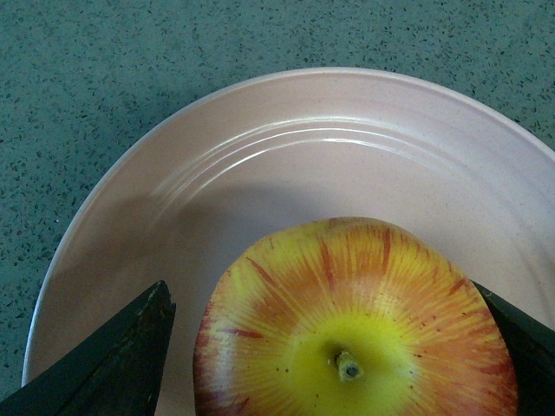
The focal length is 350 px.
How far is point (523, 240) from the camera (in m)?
0.131
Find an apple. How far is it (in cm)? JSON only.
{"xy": [340, 316], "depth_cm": 7.0}
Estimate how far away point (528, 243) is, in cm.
13.0
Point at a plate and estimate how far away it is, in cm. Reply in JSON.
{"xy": [280, 151], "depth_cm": 14.7}
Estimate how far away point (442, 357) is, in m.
0.067
